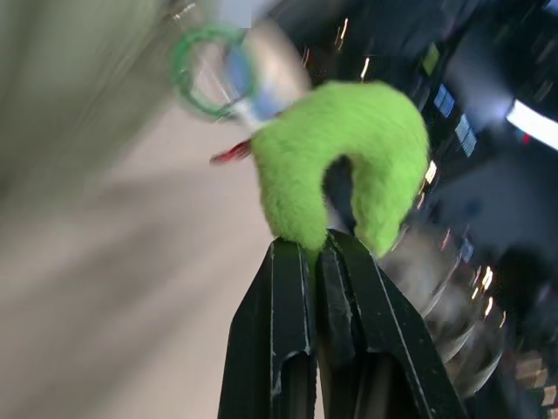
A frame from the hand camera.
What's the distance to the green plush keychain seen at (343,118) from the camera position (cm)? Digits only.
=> 8.2
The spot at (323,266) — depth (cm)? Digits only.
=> 7.4
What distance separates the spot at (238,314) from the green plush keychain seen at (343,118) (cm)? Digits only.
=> 5.1
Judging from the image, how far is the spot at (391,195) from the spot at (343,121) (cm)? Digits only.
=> 2.5
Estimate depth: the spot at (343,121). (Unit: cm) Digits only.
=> 8.2
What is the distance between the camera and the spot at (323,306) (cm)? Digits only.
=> 6.8
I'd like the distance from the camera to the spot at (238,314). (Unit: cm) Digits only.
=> 6.6
